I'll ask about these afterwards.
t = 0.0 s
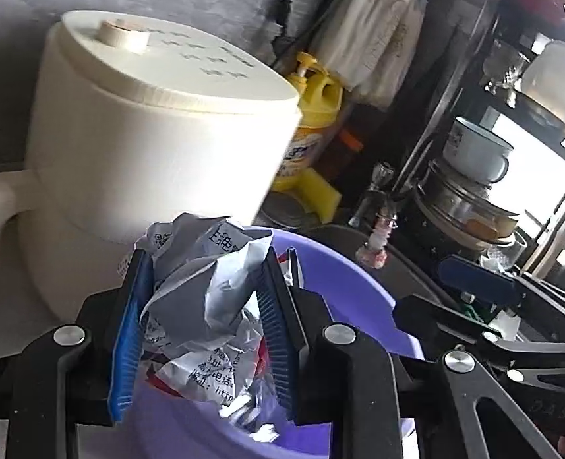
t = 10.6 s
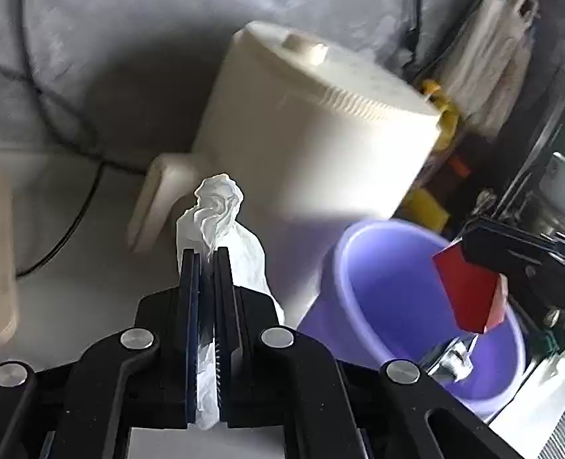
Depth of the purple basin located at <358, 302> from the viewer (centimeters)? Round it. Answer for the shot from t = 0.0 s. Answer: Roughly 33 cm
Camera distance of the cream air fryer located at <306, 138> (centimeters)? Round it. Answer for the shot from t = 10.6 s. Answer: Roughly 30 cm
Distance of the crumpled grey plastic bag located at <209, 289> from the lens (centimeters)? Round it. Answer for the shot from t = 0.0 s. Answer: Roughly 10 cm
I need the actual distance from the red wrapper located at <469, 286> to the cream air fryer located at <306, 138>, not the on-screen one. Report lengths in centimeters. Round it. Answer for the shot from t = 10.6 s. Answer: Roughly 16 cm
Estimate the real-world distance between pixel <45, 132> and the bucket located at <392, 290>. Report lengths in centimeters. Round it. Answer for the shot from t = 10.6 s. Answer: Roughly 41 cm
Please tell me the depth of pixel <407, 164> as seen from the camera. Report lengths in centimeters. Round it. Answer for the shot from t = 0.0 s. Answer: Roughly 76 cm
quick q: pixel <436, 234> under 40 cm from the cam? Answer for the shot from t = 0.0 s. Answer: No
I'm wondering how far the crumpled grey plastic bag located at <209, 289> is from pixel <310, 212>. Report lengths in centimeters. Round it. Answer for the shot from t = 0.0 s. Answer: Roughly 61 cm
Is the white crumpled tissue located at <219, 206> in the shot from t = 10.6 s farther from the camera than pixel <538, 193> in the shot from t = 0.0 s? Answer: No
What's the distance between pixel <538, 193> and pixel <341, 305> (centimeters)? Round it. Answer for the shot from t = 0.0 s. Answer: Roughly 67 cm
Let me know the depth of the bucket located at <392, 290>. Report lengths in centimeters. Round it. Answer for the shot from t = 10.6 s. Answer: Roughly 40 cm
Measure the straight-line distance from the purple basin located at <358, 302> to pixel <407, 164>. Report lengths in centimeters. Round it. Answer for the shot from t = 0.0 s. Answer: Roughly 50 cm
